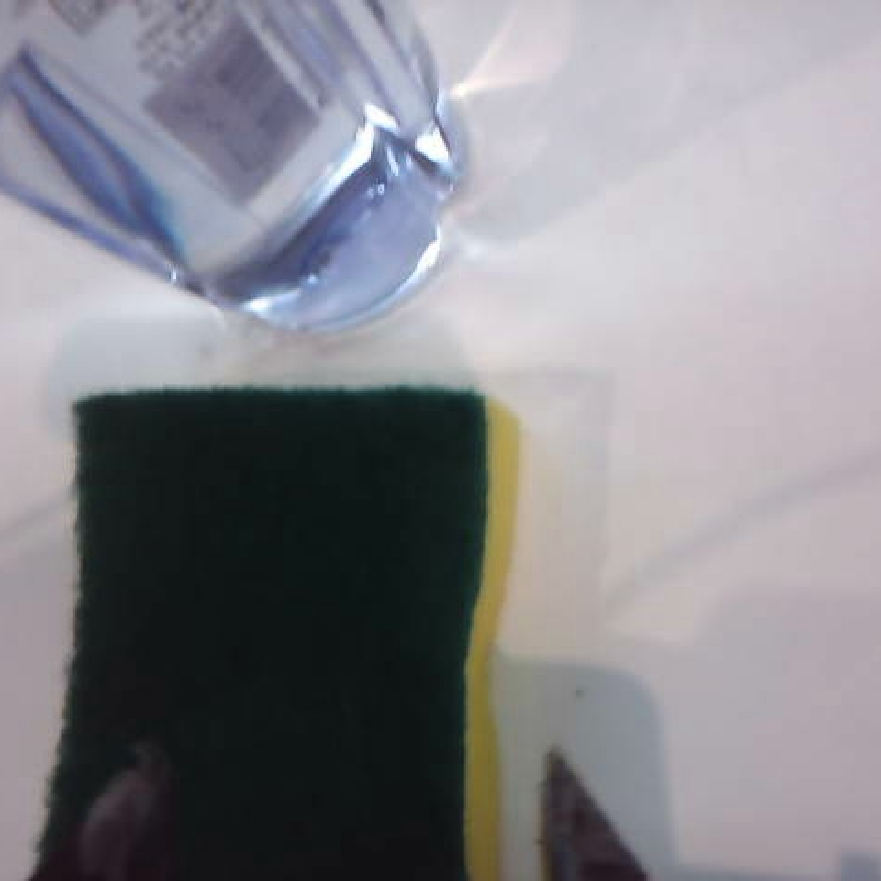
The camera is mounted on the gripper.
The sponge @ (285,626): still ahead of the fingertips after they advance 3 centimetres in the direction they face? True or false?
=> true
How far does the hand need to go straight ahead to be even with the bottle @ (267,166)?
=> Roughly 5.1 centimetres.
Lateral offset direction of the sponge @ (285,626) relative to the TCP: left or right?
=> For the sponge @ (285,626), it's left.
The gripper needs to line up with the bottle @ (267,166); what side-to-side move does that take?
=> Maybe 1.5 centimetres to the left.
